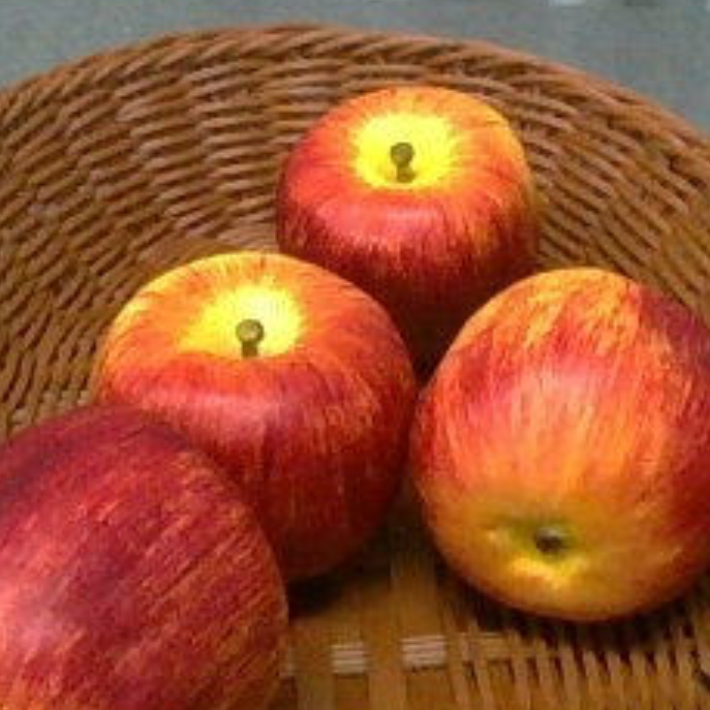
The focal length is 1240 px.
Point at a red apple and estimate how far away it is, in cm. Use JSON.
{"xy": [258, 351], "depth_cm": 25.2}
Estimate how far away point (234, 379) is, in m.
0.24
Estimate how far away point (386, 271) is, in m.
0.30
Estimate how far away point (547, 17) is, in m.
0.62
